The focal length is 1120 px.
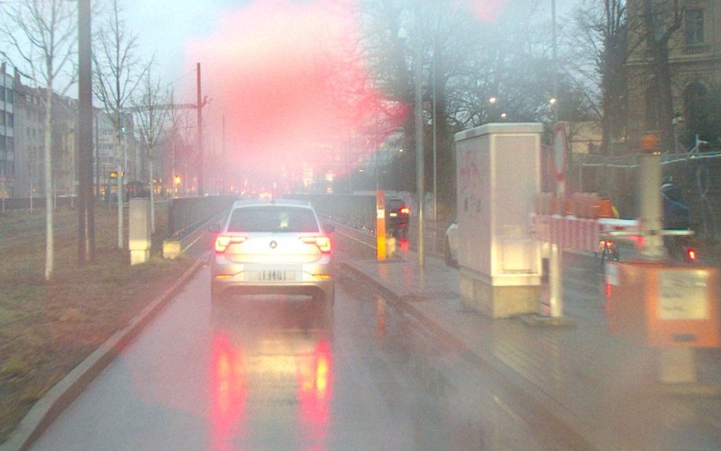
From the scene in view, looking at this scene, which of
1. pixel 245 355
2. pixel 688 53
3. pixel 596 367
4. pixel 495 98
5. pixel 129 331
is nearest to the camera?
pixel 688 53

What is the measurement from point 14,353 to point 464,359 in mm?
4162

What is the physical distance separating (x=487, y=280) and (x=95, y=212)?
13.7 m

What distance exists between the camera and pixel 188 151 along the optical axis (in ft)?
192

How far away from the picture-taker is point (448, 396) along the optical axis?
42.5 feet

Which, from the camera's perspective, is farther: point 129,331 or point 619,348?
point 129,331

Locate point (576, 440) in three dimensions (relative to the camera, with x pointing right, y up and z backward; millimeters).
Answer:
(1313, -1249, -6921)

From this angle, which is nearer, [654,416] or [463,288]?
[654,416]

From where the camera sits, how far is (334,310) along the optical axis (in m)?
14.4

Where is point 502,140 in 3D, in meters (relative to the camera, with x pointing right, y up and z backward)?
(1.63, 0.94, -12.86)

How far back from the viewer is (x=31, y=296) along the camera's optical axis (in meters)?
15.9

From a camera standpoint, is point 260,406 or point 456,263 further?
point 260,406

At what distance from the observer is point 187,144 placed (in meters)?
58.5

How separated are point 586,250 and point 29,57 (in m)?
11.8

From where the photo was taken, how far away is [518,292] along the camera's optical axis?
12.9m

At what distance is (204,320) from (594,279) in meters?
5.74

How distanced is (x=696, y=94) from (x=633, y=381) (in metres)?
3.90

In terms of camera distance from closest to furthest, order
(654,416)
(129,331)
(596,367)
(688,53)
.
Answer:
(688,53) → (654,416) → (596,367) → (129,331)

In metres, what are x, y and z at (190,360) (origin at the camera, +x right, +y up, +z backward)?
(-2.16, -1.63, -14.16)

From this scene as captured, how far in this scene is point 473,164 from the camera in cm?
1404

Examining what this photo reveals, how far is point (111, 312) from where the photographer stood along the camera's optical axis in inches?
531

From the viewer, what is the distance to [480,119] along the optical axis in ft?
42.4

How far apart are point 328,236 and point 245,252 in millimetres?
1097
